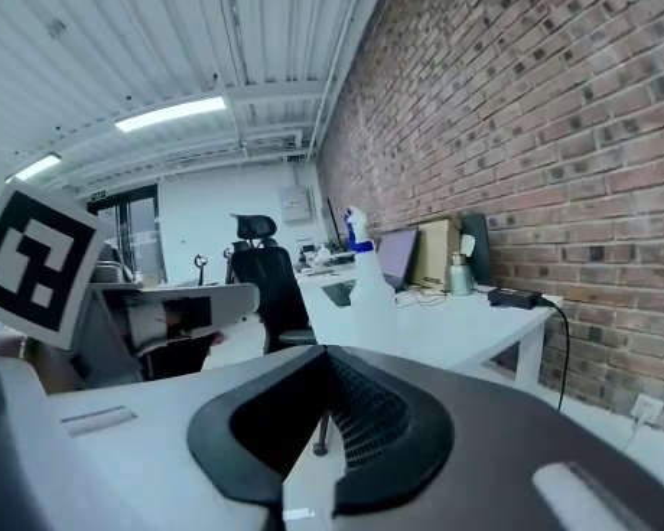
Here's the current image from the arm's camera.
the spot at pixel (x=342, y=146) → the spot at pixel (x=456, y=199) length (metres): 1.61
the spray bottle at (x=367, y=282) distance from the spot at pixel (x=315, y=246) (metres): 3.05
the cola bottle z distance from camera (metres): cola bottle not visible
